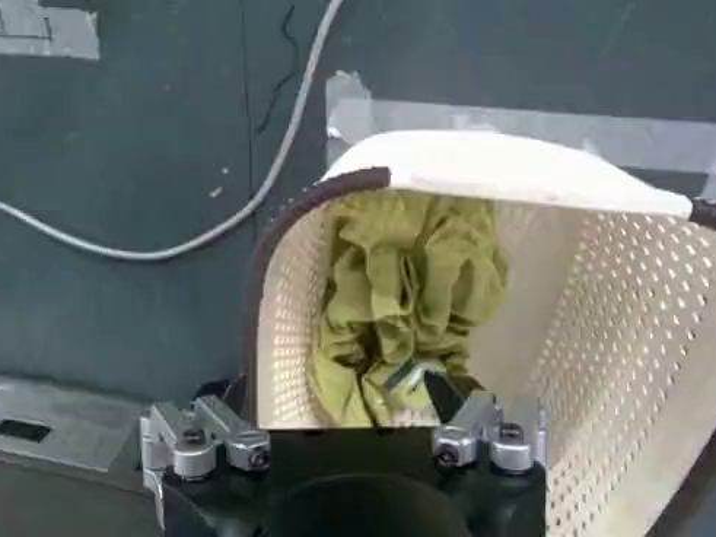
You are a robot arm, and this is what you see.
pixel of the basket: column 637, row 315
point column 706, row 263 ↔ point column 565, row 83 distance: 197 millimetres.
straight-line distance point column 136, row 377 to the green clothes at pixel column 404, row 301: 429 millimetres.
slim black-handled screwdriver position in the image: Not in frame.
